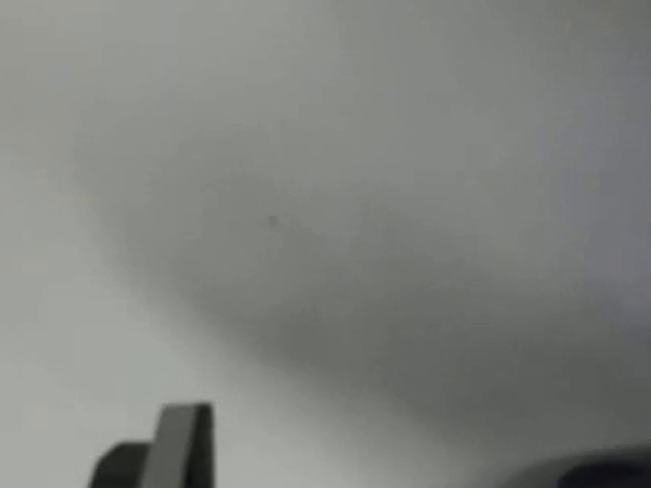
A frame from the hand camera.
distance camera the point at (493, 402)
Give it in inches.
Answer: 7.7 inches.
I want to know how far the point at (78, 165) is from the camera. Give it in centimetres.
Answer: 17.5 centimetres.
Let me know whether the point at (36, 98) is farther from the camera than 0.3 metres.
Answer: Nope.
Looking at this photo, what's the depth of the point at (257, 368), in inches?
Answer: 7.9 inches.
